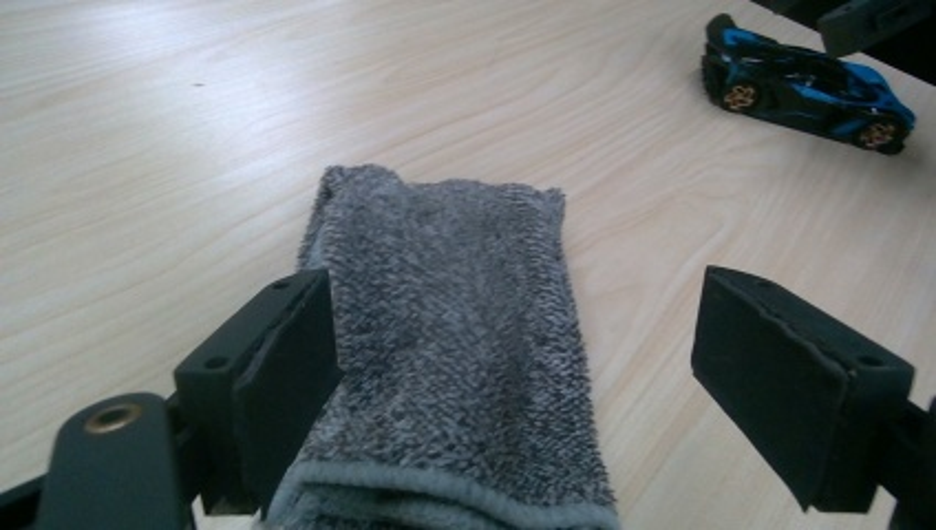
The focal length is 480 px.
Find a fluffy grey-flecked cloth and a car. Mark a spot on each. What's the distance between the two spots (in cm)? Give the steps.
Fluffy grey-flecked cloth: pixel (449, 447), depth ≈ 11.2 cm
Car: pixel (771, 82), depth ≈ 30.0 cm
Difference in the image plane ≈ 25.1 cm
Depth difference = 30.0 − 11.2 = 18.8 cm
Total distance = √(difference in the image plane² + depth difference²) = √(25.1² + 18.8²) = 31.4 cm
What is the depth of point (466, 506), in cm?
10.9
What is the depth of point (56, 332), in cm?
16.0
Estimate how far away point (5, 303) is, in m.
0.164
